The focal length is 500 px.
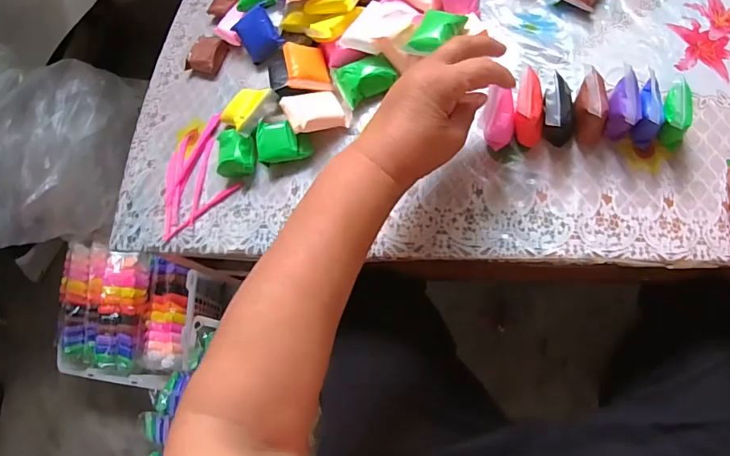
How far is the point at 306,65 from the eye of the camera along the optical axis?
1.619 feet

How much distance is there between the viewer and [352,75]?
483mm

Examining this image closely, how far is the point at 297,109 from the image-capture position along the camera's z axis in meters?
0.471

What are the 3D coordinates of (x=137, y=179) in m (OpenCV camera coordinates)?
(-0.285, -0.061, 0.566)

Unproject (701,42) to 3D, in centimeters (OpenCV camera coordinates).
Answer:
(34.4, -21.0, 41.4)

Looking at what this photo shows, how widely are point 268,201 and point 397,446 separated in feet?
0.893

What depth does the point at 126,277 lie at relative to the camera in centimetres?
107.9

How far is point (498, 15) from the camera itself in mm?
490

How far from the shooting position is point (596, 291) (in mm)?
916

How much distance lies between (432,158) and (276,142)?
197mm

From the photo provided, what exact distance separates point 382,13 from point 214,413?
1.292 feet

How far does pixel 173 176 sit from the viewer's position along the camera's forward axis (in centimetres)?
54.6

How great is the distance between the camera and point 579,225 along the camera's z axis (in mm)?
399

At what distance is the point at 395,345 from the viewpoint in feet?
1.924

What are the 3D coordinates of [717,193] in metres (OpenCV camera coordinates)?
(0.316, -0.036, 0.367)
